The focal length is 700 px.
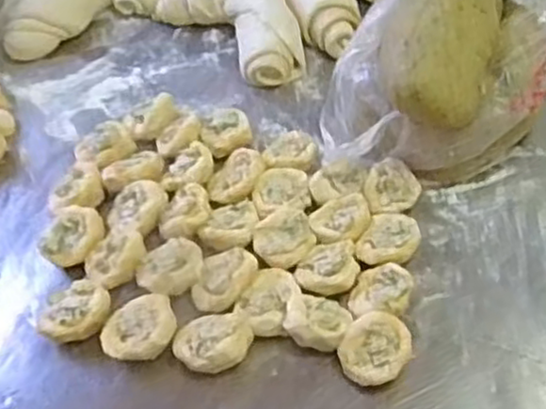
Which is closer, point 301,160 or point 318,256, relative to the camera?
point 318,256

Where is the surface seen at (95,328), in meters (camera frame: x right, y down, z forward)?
(-0.122, 0.089, 0.551)

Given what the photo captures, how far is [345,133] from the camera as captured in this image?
2.106 ft

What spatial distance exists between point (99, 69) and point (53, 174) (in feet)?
0.452

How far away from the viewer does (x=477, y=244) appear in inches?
22.59

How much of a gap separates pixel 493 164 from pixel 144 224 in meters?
0.312

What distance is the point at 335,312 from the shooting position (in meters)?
0.531

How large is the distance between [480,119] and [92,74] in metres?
0.410

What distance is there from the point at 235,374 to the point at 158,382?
0.180 feet

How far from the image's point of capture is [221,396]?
524 mm

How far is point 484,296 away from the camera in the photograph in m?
0.541

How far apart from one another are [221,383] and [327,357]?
7.7 centimetres

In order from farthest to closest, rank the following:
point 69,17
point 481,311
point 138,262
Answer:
point 69,17
point 138,262
point 481,311

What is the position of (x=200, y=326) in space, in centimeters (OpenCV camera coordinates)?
(-4.8, 8.8, 53.5)

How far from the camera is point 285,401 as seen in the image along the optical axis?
1.672ft

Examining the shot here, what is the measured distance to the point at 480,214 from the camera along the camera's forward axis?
1.943 ft

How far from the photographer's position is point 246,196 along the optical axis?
1.997ft

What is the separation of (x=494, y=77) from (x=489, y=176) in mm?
98

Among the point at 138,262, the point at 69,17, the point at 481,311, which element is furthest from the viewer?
the point at 69,17

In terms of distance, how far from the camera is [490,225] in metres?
0.584

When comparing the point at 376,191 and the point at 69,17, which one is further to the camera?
the point at 69,17

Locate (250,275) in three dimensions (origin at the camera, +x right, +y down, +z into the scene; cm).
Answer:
(-1.3, 5.5, 55.9)
